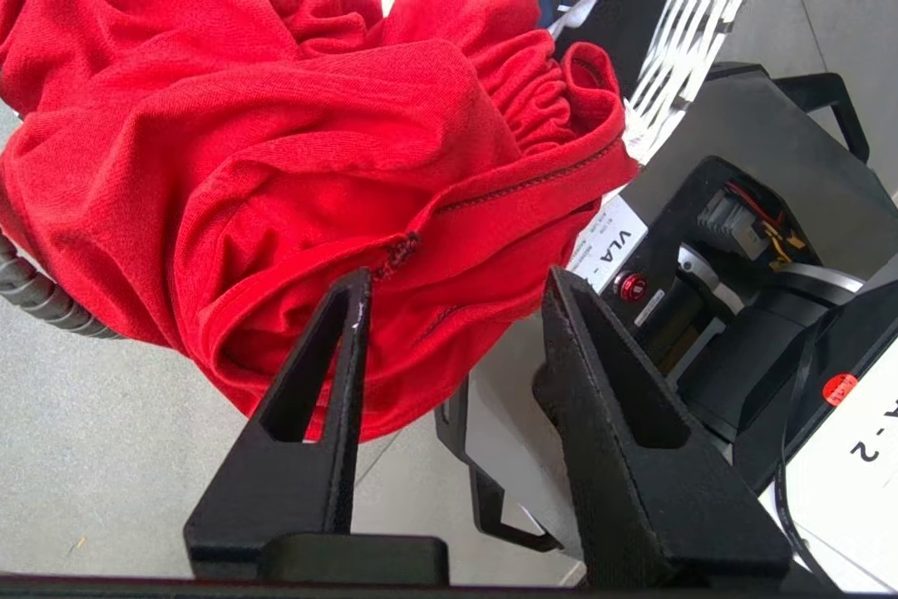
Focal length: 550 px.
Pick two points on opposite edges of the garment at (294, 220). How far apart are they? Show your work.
Actual size ≈ 19.5 cm
Edge pixels: (0, 220), (589, 220)
Apparent size = 589 - 0 = 589 px
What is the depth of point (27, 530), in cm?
60.7
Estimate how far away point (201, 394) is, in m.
0.625
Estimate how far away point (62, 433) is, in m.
0.576
